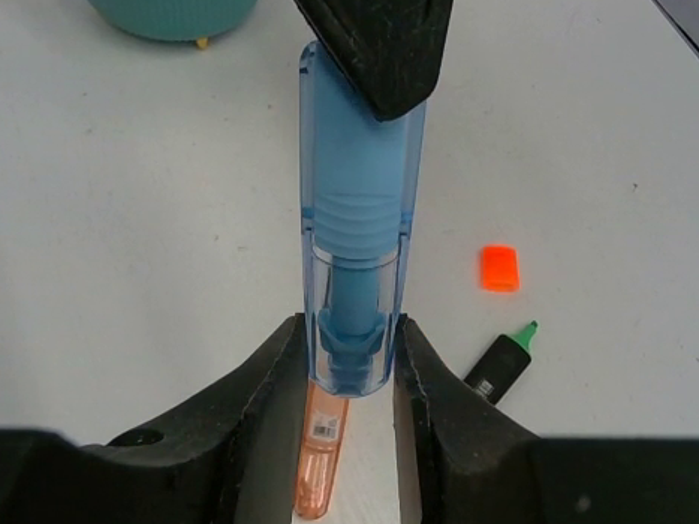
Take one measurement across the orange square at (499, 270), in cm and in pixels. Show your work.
Real size ~ 3.3 cm
Edges: (499, 246), (499, 291)
Size in pixels = 291 - 246 = 45 px
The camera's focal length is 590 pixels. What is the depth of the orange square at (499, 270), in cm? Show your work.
Distance = focal length * real size / size in pixels = 590 * 3.3 / 45 = 43.3 cm
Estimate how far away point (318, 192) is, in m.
0.126
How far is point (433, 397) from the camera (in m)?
0.094
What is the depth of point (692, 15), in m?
0.614
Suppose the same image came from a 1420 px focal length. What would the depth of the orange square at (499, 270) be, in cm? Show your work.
Distance = focal length * real size / size in pixels = 1420 * 3.3 / 45 = 104.1 cm
